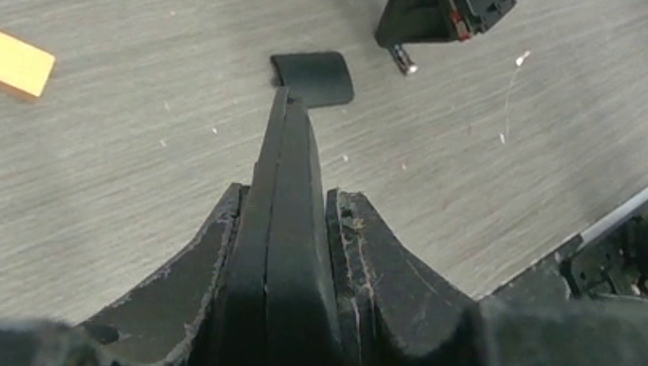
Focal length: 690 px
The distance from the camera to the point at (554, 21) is 642mm.
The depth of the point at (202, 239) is 112mm.
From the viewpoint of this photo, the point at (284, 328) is 85mm away.
